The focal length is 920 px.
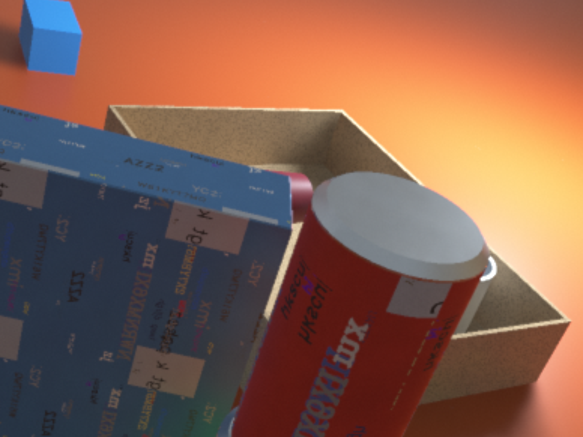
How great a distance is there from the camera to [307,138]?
110.9cm

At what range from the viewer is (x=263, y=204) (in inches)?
17.75

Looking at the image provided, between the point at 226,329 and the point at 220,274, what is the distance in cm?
3.4

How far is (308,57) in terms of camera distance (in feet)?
4.79

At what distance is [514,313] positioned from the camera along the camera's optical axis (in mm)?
896

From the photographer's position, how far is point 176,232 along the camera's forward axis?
43.8cm

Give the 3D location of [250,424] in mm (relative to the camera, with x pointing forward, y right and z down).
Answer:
(358, -16, 81)

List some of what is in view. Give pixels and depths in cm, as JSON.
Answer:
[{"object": "box", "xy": [57, 331], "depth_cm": 46.7}]

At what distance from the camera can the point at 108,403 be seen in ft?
1.61

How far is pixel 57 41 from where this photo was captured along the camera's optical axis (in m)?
1.13

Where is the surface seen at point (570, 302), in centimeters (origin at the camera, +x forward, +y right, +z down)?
(103.4, 30.8, 9.4)

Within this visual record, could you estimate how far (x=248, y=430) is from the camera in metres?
0.36
